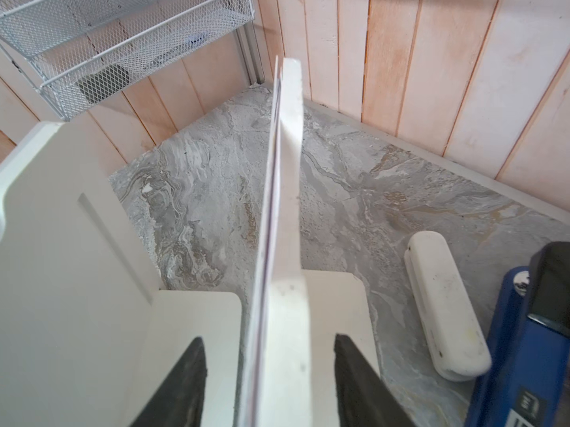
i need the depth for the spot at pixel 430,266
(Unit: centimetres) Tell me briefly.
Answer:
The depth of the spot at pixel 430,266 is 23.0 centimetres.
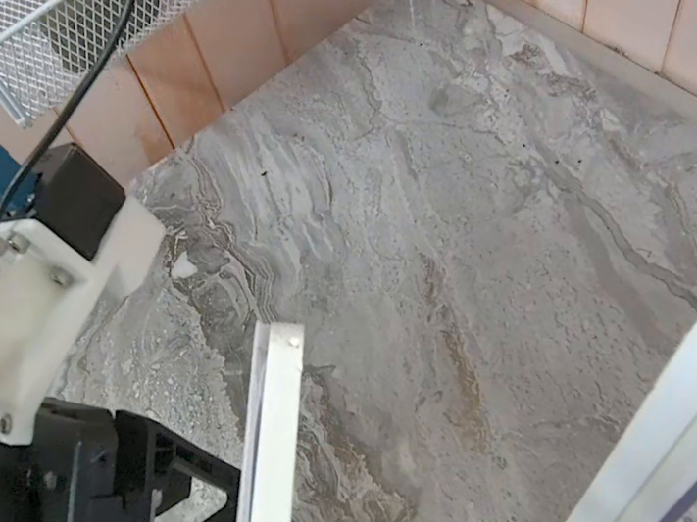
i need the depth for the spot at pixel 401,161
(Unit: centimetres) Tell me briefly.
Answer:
The depth of the spot at pixel 401,161 is 46.9 centimetres.
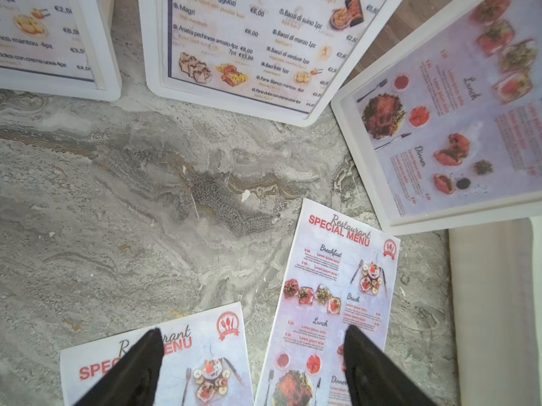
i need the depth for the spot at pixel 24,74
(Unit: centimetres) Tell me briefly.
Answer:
The depth of the spot at pixel 24,74 is 15.2 centimetres.
